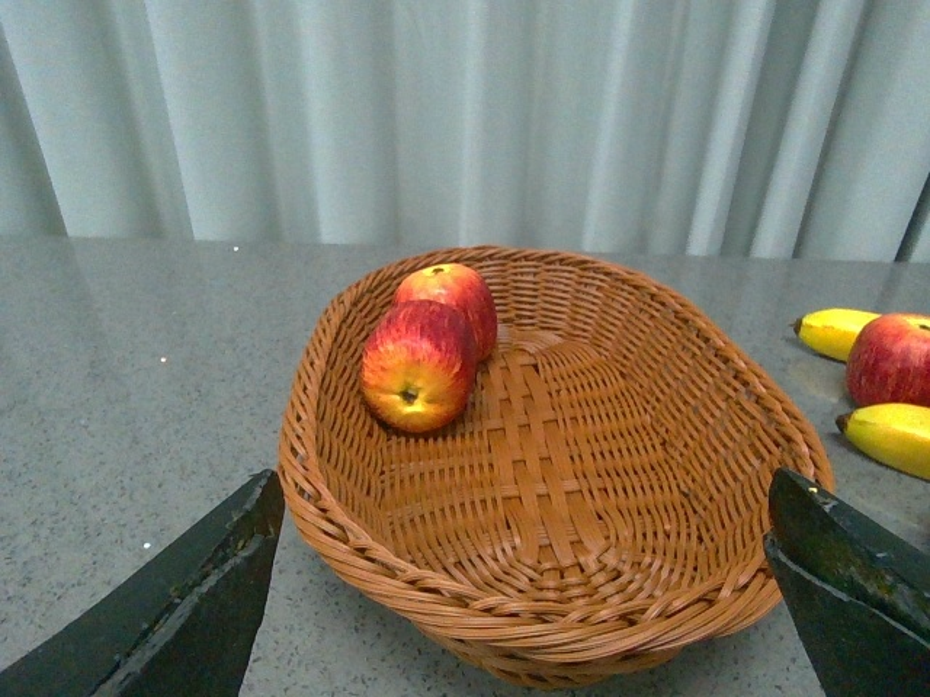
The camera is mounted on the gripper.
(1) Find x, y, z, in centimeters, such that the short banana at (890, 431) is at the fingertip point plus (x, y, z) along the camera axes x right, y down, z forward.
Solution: 23.6, 2.2, 22.9
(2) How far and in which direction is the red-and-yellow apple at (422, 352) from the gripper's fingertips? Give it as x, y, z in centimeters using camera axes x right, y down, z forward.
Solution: -3.1, -2.4, 20.3
